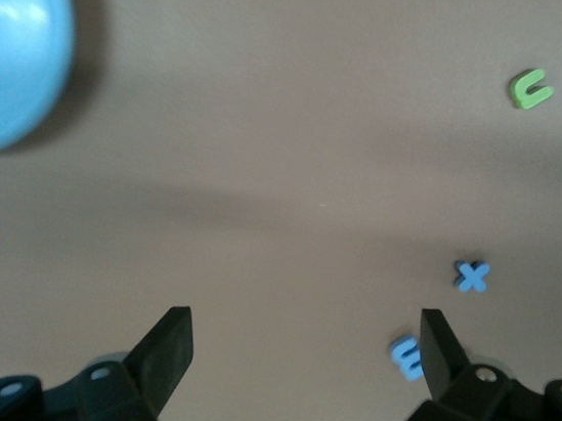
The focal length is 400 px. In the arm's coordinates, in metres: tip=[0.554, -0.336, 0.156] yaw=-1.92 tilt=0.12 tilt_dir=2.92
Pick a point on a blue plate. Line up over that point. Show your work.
Blue plate: pixel (37, 33)
Spot straight below the gripper: (314, 219)
Gap right in the image ≈ -0.190 m
Gap up in the image ≈ 0.144 m
Image right, in the arm's axes = (cos(yaw), sin(yaw)) = (cos(-1.92), sin(-1.92)) = (-0.342, -0.940)
Image up, in the arm's axes = (-sin(yaw), cos(yaw)) = (0.940, -0.342)
Move = gap right · image right + gap up · image up = -0.190 · (-0.342, -0.940) + 0.144 · (0.940, -0.342) = (0.200, 0.129) m
Target = tip + move = (0.554, -0.336) + (0.200, 0.129) = (0.754, -0.207) m
Length of the move = √(0.200² + 0.129²) = 0.238 m
Lined up before moving (within 0.02 m)? 0.238 ≥ 0.02, so no
